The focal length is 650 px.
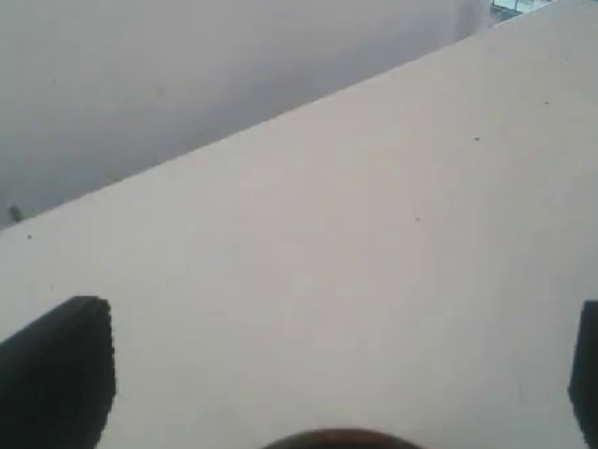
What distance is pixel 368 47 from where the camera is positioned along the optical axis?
546mm

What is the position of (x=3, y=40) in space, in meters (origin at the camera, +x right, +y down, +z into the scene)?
(-0.147, -0.092, 0.329)

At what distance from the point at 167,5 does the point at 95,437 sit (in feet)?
1.04

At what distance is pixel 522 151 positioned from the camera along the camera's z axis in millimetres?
409

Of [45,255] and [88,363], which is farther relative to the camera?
[45,255]

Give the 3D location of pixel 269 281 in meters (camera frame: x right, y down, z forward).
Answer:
(-0.013, 0.026, 0.309)

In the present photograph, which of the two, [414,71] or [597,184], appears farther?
[414,71]

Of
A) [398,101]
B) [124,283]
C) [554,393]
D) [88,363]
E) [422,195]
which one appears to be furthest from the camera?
[398,101]

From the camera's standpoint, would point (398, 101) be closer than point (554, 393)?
No

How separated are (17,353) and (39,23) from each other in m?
0.28

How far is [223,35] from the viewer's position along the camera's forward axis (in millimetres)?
427

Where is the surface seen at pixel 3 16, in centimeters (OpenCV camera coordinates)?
(-14.5, -10.2, 32.4)

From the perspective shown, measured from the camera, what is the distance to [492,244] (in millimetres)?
334

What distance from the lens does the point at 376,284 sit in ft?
1.01

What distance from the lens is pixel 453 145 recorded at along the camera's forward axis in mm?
413

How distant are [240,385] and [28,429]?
0.17 meters

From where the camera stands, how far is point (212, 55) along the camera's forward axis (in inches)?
16.86

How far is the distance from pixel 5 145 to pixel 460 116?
28.3 cm

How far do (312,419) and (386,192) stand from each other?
15.5cm

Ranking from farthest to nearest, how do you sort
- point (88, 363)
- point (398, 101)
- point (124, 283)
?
point (398, 101) → point (124, 283) → point (88, 363)

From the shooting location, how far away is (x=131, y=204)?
35.6 cm

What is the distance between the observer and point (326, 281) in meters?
0.31

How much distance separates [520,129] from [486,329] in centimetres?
19.2
